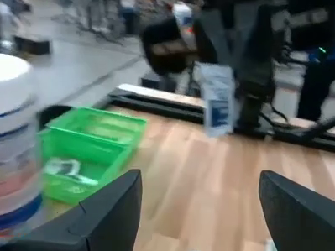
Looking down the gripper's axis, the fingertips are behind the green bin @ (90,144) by 14 in.
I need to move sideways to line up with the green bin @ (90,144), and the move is 7 in left.
